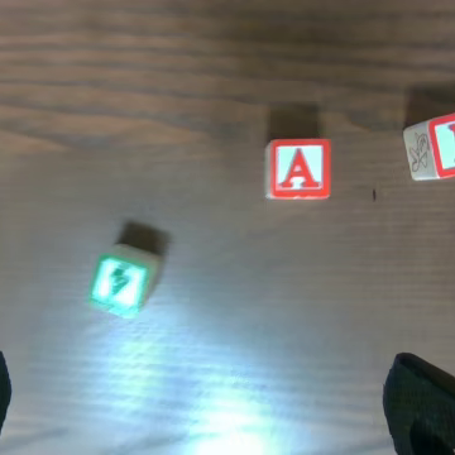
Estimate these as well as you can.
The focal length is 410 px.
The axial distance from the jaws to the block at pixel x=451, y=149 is 5.0 inches.
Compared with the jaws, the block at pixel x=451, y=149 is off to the right.
